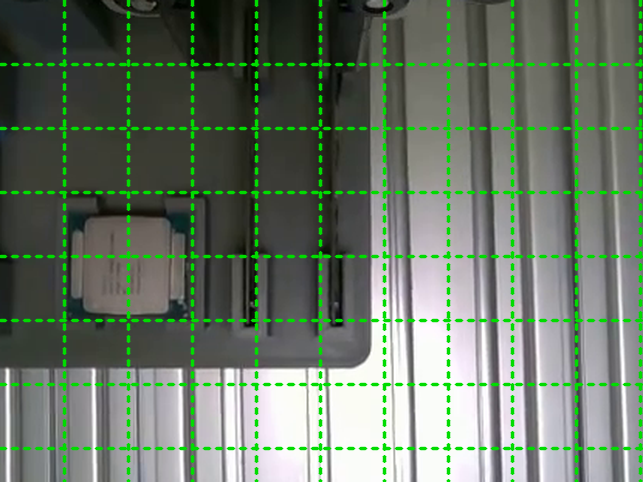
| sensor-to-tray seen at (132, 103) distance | 281 millimetres. |
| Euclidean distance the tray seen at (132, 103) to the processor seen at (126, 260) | 74 millimetres. |
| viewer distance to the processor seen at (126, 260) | 261 millimetres. |
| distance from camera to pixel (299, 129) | 280 millimetres. |
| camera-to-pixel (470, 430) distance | 278 millimetres. |
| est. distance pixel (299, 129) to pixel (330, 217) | 43 millimetres. |
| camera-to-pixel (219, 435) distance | 276 millimetres. |
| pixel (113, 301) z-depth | 259 millimetres. |
